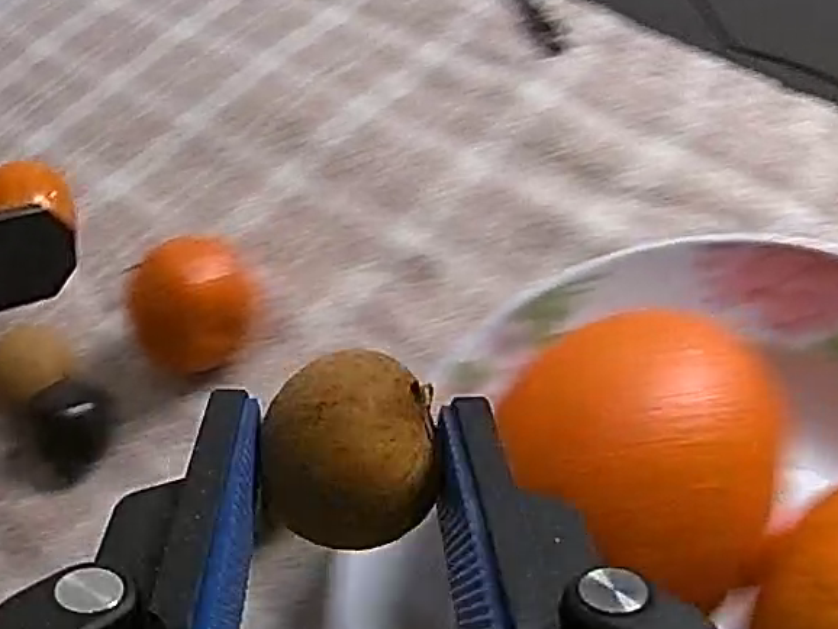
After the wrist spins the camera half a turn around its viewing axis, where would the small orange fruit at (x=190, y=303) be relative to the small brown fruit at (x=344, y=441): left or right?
right

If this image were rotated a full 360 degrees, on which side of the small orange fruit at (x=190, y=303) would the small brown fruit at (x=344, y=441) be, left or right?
right

